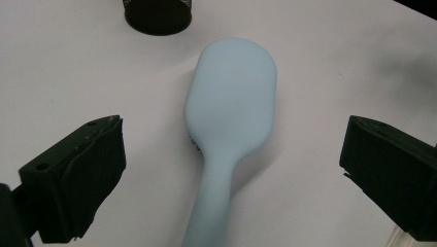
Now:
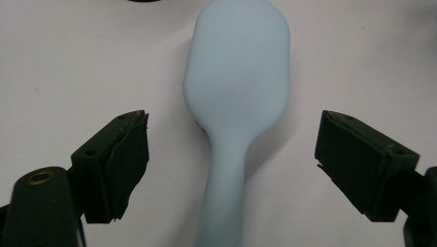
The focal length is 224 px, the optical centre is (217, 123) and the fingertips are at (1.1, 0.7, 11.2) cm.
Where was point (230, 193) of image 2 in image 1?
[217, 204]
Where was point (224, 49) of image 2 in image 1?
[221, 81]
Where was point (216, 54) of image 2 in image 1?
[215, 84]
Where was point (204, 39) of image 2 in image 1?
[206, 71]
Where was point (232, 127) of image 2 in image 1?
[223, 146]
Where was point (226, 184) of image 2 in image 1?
[214, 196]
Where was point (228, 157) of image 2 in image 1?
[218, 172]
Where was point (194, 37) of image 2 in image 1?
[197, 68]
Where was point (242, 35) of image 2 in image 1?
[237, 71]
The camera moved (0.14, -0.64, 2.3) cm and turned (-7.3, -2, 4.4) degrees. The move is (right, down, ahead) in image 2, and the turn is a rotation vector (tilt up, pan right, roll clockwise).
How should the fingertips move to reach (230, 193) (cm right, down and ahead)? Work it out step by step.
Same point in image 1: (217, 204)
Lens distortion: small
Corrected for the turn = (217, 204) rotated by (7.3, 2, -4.4) degrees = (230, 173)
Disparity in y = 173 - 193 = -20 px
Pixels from centre = 173 - 123 = 50 px
Depth = (focal length · move down - pixels from centre · move ahead) / disparity = (224 · (-0.64) - 50 · 2.3) / (-20) = (-143.36 - 115) / (-20) = -258.36 / (-20) = 12.9 cm
Right of the camera = (x - centre x) · depth / focal length = (230 - 217) · 12.9 / 224 = 0.7 cm
Down from the camera = (y - centre y) · depth / focal length = (193 - 123) · 12.9 / 224 = 4.0 cm
From the fingertips = (right, down, depth) - fingertips = (0.7, 4.0, 12.9) - (1.1, 0.7, 11.2) = (-0.4, 3.3, 1.7) cm
If I closed now, would that point be between the fingertips? no
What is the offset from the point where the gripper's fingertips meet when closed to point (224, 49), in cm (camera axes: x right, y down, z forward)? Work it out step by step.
Same point in image 1: (221, 81)
Lens distortion: small
Corrected for the turn = (221, 81) rotated by (7.3, 2, -4.4) degrees = (225, 50)
Disparity in x = 225 - 224 = 1 px, too small to triangulate
Depth ≈ 15.2 cm
Right of the camera = (x - centre x) · depth / focal length = (224 - 217) · 15.2 / 224 = 0.5 cm
Down from the camera = (y - centre y) · depth / focal length = (49 - 123) · 15.2 / 224 = -5.0 cm
From the fingertips = (right, down, depth) - fingertips = (0.5, -5.0, 15.2) - (1.1, 0.7, 11.2) = (-0.6, -5.7, 4.0) cm
If I closed now, would that point be between the fingertips? no
